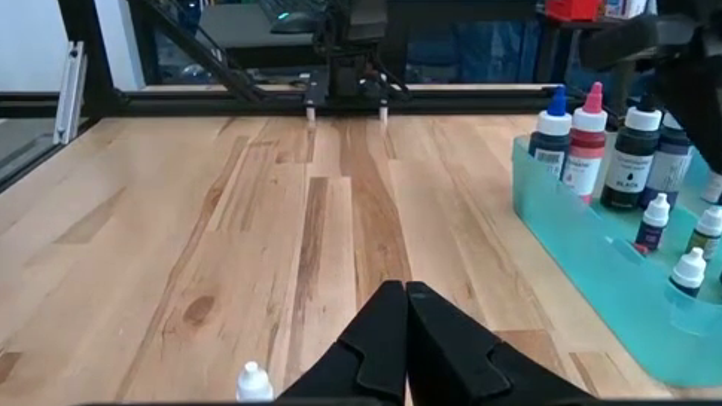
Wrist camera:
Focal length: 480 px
Seen from the camera, which is farther off, the surface at column 277, row 249 or the surface at column 39, row 332?
=> The surface at column 277, row 249
Seen from the camera, which is farther off, the surface at column 237, row 311 or the surface at column 435, row 308?
=> The surface at column 237, row 311
Seen from the camera, which is farther off, the surface at column 8, row 326 or the surface at column 545, row 92?
=> The surface at column 545, row 92
If I'm looking through this camera, how far away is the surface at column 590, row 314?
=> 332 millimetres
